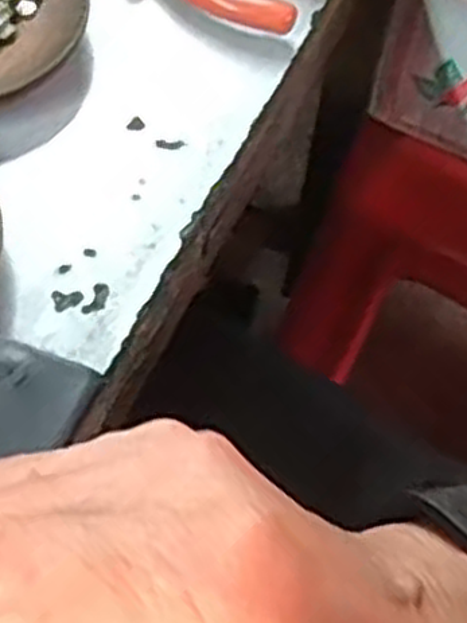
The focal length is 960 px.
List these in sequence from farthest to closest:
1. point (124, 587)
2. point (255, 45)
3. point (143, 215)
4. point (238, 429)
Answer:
point (238, 429) > point (255, 45) > point (143, 215) > point (124, 587)

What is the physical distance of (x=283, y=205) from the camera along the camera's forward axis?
0.862 meters

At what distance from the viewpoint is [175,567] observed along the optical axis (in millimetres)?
144

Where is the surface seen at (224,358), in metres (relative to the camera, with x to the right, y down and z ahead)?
(-0.005, 0.023, 0.473)

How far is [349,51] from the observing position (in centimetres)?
75.0

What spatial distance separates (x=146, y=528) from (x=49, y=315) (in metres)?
0.172

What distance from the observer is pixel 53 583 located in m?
0.142

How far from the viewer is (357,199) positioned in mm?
600

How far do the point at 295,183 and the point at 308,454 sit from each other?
0.428 m

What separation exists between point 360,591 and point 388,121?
42.4 centimetres

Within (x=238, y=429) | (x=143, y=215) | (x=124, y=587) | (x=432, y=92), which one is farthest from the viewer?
(x=432, y=92)

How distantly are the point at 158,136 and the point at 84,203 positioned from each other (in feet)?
0.137

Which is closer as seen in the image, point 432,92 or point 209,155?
point 209,155

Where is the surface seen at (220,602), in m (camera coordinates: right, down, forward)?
(-0.002, 0.043, 0.144)

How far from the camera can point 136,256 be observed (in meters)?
0.327

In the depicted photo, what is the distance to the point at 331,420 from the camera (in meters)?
0.473

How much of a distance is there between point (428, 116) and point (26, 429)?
344mm

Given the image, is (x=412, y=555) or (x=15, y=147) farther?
(x=15, y=147)

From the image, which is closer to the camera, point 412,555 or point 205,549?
point 205,549

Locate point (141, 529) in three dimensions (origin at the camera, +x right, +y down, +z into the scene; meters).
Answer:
(-0.014, 0.034, 0.149)

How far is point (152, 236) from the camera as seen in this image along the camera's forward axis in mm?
332

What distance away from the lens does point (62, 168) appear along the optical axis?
1.149ft
